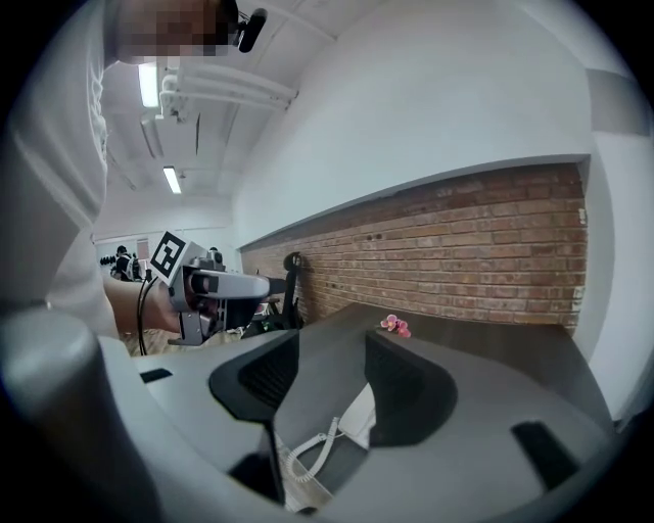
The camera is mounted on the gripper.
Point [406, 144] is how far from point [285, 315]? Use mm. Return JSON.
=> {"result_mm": 1466}
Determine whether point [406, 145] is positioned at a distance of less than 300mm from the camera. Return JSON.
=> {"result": false}
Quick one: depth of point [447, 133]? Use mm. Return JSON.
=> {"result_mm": 431}
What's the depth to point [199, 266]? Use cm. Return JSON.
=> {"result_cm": 16.2}
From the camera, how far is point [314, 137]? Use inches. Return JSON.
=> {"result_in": 39.9}
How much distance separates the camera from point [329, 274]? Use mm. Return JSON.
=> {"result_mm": 1266}
